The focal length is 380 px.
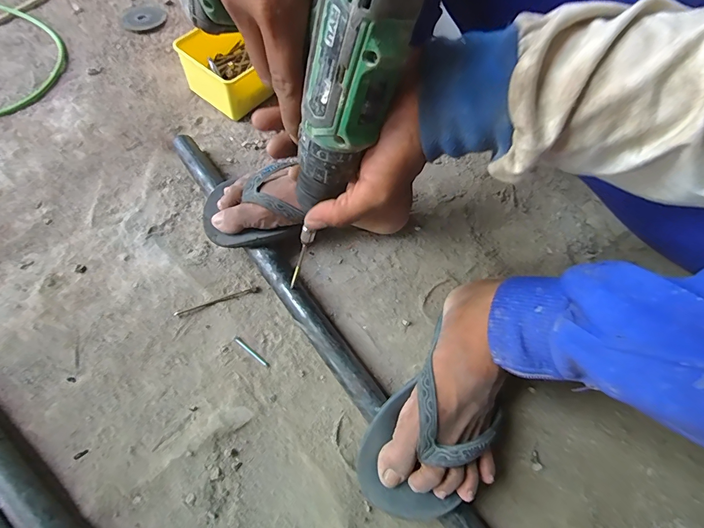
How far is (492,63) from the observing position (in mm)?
211

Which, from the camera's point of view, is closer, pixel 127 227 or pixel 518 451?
pixel 518 451

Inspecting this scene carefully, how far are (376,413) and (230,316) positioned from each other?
19.8 centimetres

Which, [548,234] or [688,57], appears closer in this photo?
[688,57]

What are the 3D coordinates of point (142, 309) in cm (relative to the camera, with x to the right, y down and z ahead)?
(-24.4, 5.3, 43.9)

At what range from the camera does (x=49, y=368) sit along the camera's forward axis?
1.344 ft

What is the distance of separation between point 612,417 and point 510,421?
0.11m

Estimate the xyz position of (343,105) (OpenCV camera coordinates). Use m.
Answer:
(-0.005, -0.090, 0.215)

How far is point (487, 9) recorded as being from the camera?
282 millimetres

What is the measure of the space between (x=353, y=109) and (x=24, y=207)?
19.67 inches

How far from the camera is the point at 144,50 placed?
2.009 feet

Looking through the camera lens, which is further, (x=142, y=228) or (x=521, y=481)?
(x=142, y=228)

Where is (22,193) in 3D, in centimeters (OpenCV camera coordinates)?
(-43.1, -9.2, 49.3)

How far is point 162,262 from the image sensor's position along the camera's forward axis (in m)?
0.47

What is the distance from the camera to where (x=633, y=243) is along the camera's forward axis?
1.538 ft

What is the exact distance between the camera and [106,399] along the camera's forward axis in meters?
0.40

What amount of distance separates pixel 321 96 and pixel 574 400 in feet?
1.35

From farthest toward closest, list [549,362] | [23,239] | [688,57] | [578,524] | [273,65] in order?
[23,239], [578,524], [549,362], [273,65], [688,57]

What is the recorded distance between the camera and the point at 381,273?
1.566 ft

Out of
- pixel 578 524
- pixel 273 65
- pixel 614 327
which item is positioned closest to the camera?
pixel 273 65

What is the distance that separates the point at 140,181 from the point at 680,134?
22.03 inches

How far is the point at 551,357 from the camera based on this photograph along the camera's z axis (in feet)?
0.99

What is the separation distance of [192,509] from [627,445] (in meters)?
0.45
